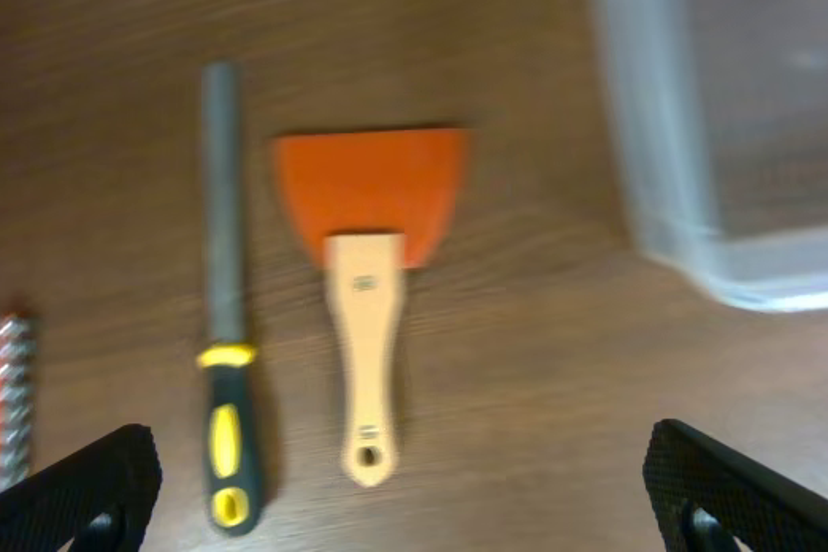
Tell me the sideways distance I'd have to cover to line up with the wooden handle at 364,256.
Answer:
21 mm to the left
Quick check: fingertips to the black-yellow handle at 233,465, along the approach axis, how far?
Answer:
122 mm
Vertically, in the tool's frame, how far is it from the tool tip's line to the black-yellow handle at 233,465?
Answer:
136 mm down
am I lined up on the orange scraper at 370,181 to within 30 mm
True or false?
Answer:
true
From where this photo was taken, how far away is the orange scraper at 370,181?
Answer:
266 mm
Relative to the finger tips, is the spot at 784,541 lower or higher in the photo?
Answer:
lower
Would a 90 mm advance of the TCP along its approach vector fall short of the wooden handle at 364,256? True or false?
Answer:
true
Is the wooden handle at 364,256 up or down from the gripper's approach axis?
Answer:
down
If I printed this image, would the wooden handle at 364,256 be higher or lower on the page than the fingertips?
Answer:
higher
